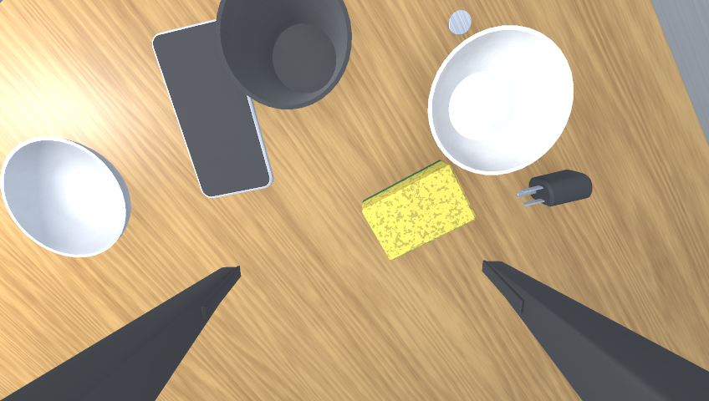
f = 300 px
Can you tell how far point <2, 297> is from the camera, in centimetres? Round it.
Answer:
Around 34 centimetres.
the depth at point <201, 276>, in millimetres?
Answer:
Around 329 millimetres.
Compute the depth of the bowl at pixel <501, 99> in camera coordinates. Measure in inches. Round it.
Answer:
Around 11 inches.
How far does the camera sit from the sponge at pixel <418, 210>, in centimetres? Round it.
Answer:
Around 27 centimetres.
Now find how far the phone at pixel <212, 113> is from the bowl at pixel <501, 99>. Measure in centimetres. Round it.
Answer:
Around 26 centimetres.
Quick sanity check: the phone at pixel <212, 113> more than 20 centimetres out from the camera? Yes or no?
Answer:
Yes.
